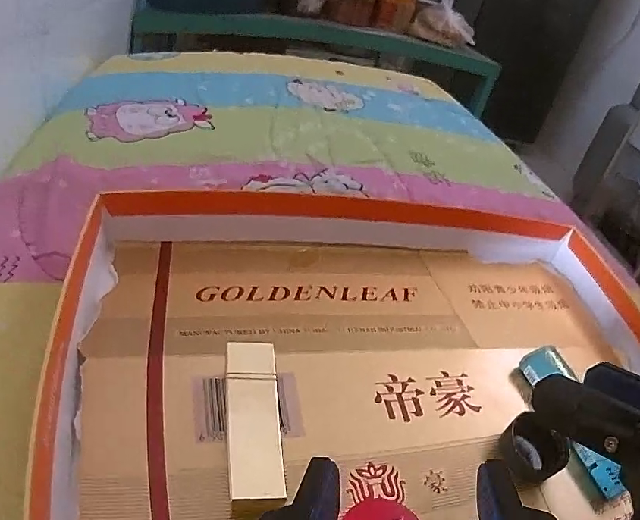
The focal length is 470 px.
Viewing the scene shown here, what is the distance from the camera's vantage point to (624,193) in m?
1.32

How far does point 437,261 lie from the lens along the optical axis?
0.906ft

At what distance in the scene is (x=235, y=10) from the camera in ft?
2.81

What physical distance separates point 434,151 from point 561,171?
77.08 inches

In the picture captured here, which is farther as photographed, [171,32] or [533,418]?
[171,32]

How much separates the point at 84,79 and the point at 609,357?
1.949 feet

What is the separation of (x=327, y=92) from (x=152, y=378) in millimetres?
428

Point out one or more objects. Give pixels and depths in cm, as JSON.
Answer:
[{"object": "gold box", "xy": [254, 430], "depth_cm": 14.4}, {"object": "orange-rimmed tray", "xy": [49, 404], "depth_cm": 13.3}]

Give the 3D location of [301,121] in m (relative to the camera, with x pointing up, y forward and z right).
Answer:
(0.129, 0.425, -0.021)

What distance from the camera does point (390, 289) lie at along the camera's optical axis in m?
0.25

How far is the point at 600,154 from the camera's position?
1544 millimetres

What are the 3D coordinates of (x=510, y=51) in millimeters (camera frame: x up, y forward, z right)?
(977, 1843, 792)

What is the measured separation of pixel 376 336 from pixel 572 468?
0.11 meters

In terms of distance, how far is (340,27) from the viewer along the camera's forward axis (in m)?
0.90

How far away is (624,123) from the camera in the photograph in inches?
55.34

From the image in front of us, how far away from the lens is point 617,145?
55.44 inches

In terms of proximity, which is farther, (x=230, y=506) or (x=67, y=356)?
(x=67, y=356)
